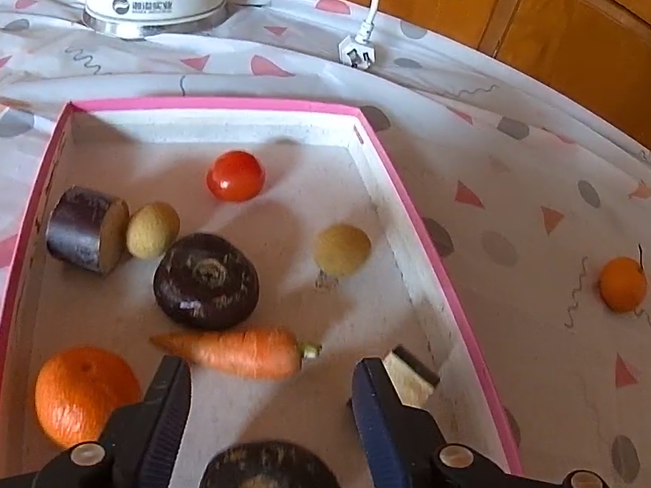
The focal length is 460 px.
From the camera's view, which side of the tomato located at x=234, y=176 faces away from the small yellow-green fruit located at x=340, y=249, left or right, so a sideways reach there won't hit the small yellow-green fruit located at x=340, y=249?
a) right
b) left
b
If the camera's view of one object were obstructed by the other after lining them up, which would be doing the obstructing, the tomato located at x=234, y=176 or the orange located at x=86, y=382?
a) the tomato
b) the orange
b
Once the photo is flipped left to right, which side of the frame holds the orange located at x=86, y=382, left or right?
a) right
b) left
a
If the image is cropped to the columns between its right edge and the small yellow-green fruit located at x=340, y=249's center, is the orange located at x=86, y=382's center inside the crop?
a) yes
b) no
b
